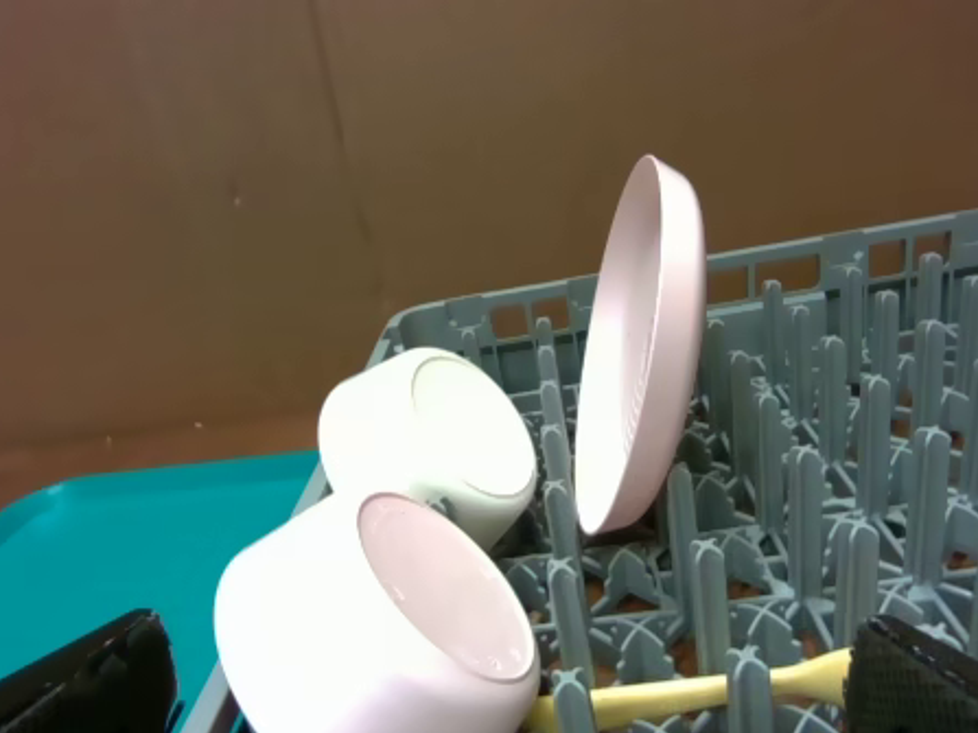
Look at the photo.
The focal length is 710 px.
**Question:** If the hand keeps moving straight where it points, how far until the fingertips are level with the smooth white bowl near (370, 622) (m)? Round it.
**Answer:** 0.09 metres more.

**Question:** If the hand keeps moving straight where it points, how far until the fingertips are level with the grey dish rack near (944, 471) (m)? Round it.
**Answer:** 0.18 metres more.

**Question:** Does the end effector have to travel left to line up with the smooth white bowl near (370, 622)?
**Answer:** Yep

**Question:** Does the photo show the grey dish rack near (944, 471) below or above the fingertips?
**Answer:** The grey dish rack near (944, 471) appears above the fingertips in the photo.

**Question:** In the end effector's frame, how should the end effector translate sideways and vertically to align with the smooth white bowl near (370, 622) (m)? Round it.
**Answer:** You'd move 0.04 metres to the left and 0.07 metres down.

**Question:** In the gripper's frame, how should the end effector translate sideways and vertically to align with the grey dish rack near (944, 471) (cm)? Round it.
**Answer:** To center the grey dish rack near (944, 471) on the tool axis, the gripper moves 18 centimetres to the right and 8 centimetres down.

